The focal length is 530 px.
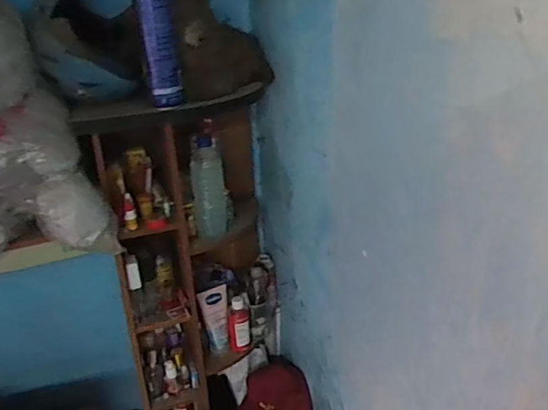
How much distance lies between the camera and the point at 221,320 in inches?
50.01

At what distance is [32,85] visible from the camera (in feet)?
2.96

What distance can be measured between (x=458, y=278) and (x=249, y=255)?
73.8 cm

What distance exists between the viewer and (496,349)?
635mm

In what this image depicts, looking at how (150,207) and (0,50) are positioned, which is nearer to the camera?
(0,50)

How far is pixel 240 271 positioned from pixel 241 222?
12.4 cm

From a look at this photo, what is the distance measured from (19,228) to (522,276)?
0.83 meters

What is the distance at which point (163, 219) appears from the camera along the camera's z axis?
3.514ft

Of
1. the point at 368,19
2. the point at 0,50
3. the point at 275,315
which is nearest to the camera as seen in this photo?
the point at 368,19

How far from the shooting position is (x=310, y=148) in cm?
105.3

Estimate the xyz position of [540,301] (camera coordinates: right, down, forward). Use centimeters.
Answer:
(27.9, 10.1, 55.4)

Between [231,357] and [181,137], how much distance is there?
1.829ft

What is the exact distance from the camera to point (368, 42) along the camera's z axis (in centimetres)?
78.2

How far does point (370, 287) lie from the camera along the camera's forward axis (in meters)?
0.91

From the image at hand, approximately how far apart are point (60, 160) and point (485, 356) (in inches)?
28.78

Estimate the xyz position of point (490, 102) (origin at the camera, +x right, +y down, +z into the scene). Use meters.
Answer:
(0.234, -0.111, 0.573)

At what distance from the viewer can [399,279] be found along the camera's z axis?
81.3cm

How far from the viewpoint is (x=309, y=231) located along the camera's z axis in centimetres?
114.7

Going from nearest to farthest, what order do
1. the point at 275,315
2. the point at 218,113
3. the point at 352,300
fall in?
the point at 352,300 < the point at 218,113 < the point at 275,315

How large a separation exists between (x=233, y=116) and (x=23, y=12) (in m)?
0.54

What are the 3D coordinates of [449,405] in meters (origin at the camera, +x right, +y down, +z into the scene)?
(0.249, 0.285, 0.750)

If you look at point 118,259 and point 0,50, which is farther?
point 118,259

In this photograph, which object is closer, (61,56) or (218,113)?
(61,56)
